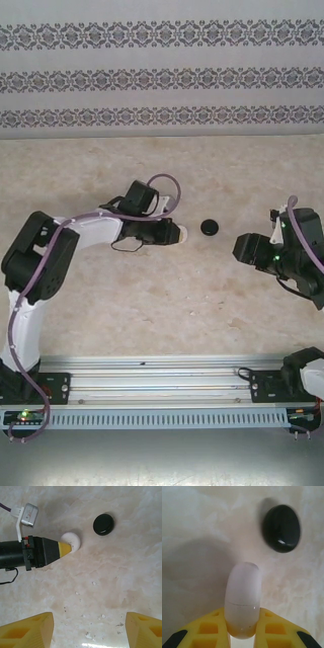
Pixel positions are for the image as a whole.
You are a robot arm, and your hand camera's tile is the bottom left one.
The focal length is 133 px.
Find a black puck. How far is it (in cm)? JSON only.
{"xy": [103, 524], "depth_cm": 29.2}
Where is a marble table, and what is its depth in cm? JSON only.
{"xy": [156, 567], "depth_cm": 24.7}
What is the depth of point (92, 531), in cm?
32.6
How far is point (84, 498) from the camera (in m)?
0.353
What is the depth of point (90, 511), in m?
0.338
